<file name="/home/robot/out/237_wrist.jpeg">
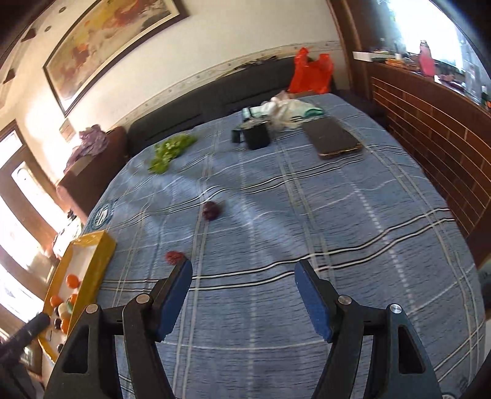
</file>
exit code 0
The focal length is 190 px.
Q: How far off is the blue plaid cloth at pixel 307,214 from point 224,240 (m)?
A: 0.113
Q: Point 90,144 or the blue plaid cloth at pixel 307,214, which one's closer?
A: blue plaid cloth at pixel 307,214
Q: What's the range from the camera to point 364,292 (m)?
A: 0.135
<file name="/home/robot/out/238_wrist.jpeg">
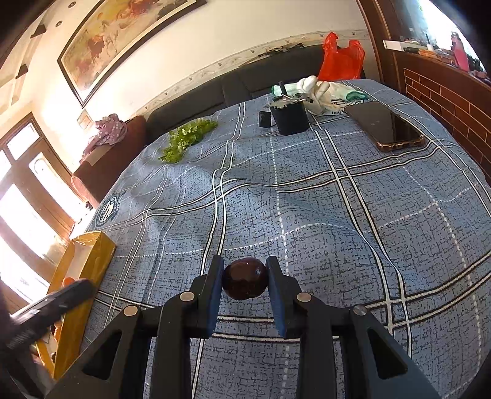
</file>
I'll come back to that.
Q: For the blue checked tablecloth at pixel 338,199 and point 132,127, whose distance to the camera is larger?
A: point 132,127
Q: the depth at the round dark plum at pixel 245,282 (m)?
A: 0.103
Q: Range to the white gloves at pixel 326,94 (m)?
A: 0.278
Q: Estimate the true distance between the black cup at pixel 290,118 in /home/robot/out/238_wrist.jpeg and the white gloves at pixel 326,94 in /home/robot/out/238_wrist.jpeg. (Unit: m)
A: 0.108
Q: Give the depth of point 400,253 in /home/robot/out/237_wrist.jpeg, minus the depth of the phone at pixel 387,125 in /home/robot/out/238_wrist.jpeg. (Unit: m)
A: -0.050
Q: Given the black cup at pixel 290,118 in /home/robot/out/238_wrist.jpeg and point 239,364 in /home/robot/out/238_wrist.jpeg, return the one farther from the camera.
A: black cup at pixel 290,118 in /home/robot/out/238_wrist.jpeg
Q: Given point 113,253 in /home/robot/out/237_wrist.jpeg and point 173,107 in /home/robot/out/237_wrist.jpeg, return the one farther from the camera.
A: point 173,107 in /home/robot/out/237_wrist.jpeg
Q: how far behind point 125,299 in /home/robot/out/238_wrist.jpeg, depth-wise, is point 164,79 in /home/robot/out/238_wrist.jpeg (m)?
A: 1.134
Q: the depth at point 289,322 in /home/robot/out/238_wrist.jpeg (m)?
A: 0.065
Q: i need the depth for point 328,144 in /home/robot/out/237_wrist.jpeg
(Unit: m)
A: 0.290
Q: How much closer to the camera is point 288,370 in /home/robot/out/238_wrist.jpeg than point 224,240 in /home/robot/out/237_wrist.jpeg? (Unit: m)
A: 0.160
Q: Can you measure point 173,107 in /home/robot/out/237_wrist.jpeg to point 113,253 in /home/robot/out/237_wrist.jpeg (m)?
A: 1.455
